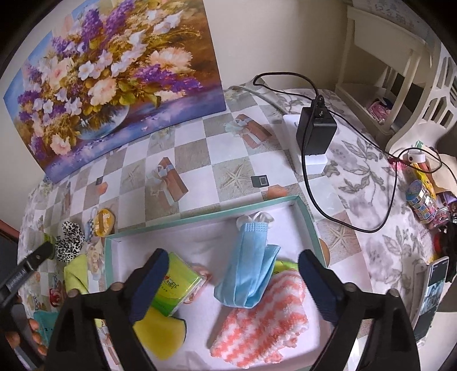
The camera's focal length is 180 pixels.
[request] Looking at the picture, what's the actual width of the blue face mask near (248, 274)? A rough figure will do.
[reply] I'd estimate 4 centimetres.
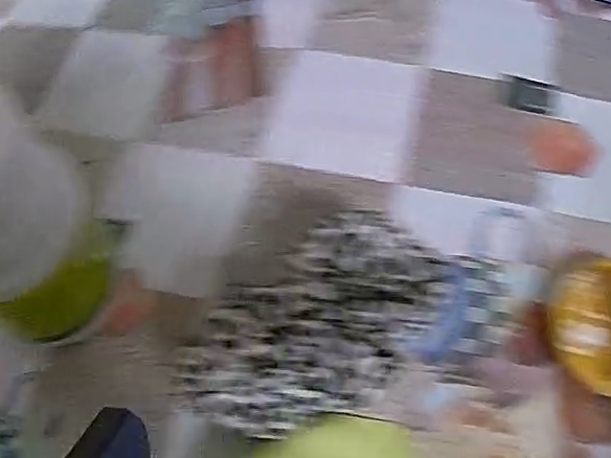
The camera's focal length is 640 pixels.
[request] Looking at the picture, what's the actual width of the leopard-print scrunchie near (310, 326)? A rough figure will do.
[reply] I'd estimate 5 centimetres.
